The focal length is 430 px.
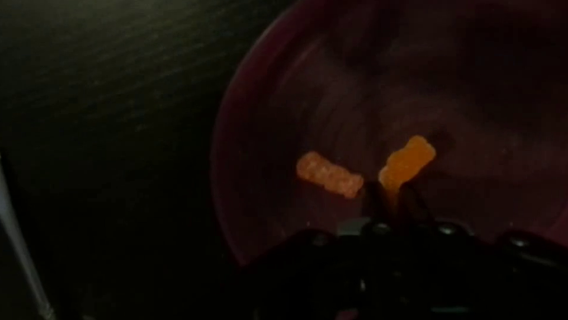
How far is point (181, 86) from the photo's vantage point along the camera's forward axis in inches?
7.36

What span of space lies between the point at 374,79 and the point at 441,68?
28mm

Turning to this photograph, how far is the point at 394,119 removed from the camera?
0.187m

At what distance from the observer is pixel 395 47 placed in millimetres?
174

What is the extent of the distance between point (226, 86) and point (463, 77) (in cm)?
10.0

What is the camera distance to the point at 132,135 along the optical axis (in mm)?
198

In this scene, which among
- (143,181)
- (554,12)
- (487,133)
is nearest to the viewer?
(554,12)

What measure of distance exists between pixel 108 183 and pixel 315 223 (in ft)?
0.327

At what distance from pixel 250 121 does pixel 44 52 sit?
0.289ft

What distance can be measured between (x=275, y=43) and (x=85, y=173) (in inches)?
4.24

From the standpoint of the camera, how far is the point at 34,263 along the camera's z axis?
0.229 metres

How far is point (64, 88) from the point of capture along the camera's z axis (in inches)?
7.49

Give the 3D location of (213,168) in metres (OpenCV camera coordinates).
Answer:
(-0.031, 0.004, 0.192)

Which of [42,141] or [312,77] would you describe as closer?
[312,77]

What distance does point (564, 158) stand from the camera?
186 millimetres

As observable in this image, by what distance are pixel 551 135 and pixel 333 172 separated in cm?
9.7

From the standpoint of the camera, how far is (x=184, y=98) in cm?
18.9

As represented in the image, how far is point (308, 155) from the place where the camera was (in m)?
0.192

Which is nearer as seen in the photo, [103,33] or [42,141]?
[103,33]

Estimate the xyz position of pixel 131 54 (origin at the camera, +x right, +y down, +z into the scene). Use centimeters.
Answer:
(-6.2, -4.3, 18.3)

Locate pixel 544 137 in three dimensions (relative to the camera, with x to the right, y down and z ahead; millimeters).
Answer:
(114, -10, 185)

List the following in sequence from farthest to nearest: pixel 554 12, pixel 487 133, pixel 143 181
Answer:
pixel 143 181
pixel 487 133
pixel 554 12
